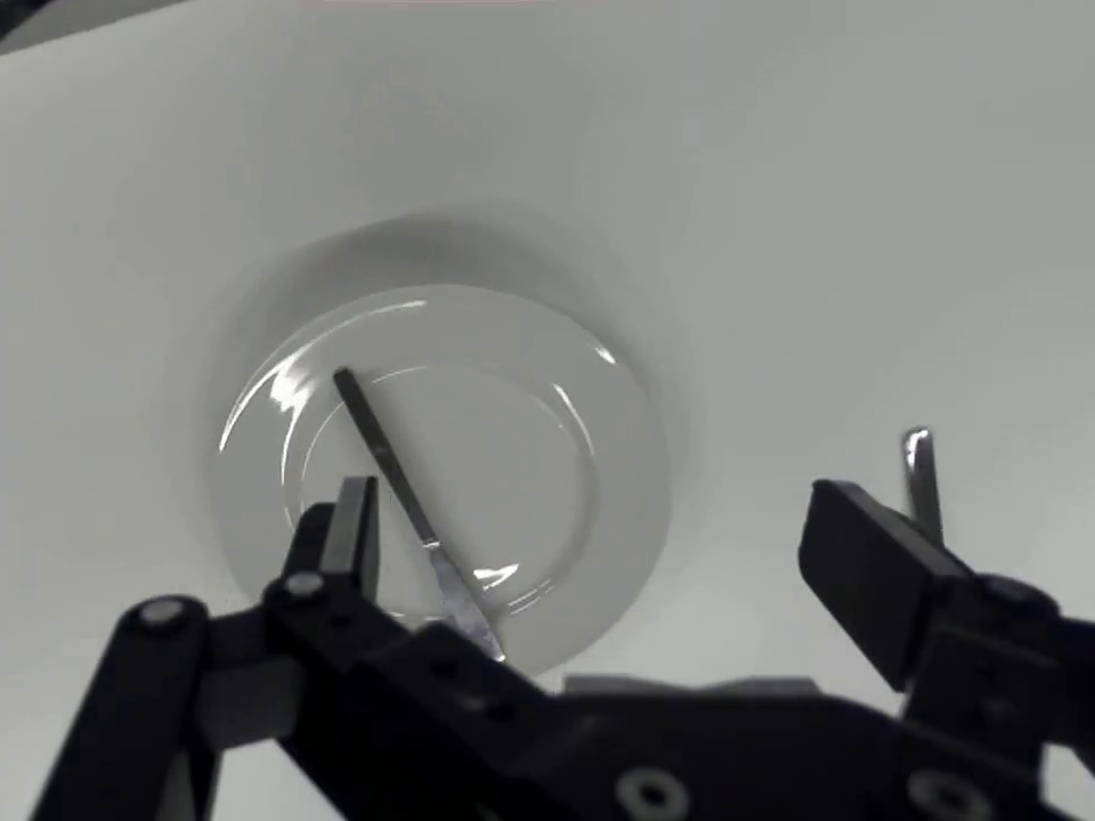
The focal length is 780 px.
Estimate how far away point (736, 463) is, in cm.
44.8
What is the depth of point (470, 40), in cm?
37.5
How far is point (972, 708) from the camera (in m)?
0.085
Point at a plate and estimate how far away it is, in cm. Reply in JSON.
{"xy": [513, 408], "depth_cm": 43.3}
